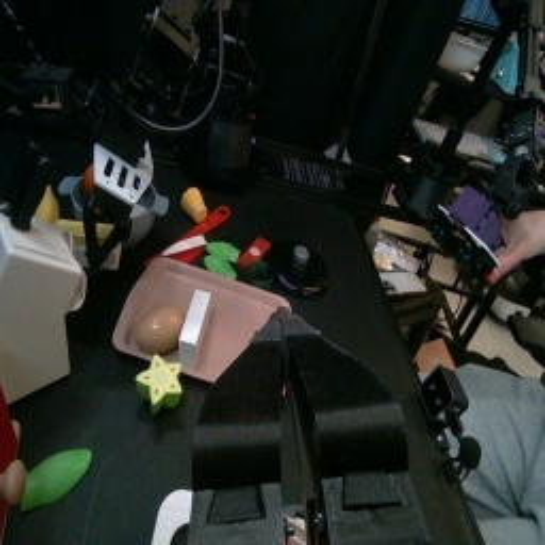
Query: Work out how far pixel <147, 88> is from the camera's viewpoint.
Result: 31.5 centimeters
